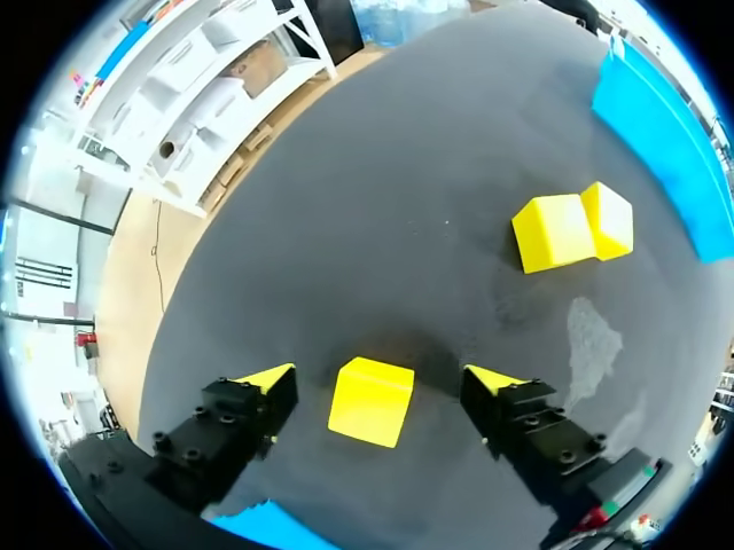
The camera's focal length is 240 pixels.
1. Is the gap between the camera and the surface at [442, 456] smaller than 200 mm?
yes
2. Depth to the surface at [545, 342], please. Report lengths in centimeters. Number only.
10.3
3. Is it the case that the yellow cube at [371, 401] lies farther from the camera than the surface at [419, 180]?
no
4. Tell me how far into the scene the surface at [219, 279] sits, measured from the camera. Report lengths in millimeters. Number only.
140
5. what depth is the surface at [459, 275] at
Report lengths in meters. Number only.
0.116
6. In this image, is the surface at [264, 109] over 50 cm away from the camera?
yes
